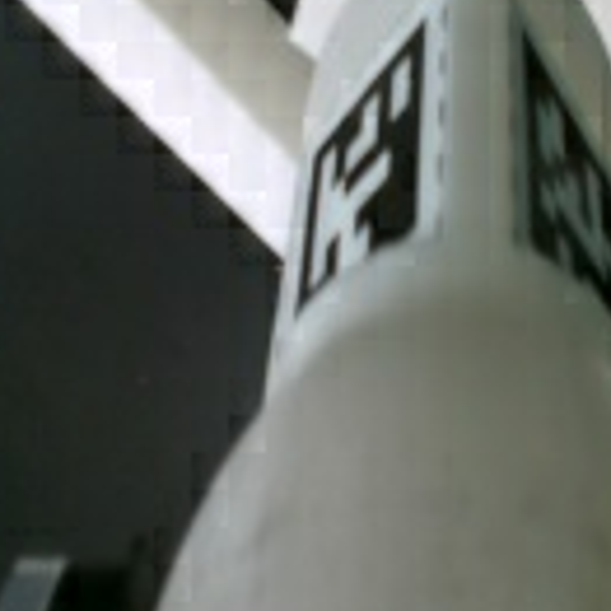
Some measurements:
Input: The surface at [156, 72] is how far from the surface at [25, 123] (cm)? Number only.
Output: 8.0
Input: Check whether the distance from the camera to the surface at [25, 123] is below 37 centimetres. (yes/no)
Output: Yes.
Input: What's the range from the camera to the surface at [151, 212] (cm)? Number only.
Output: 26.4
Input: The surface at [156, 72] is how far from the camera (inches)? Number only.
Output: 7.9
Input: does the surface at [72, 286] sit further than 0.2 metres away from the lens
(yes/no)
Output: Yes.
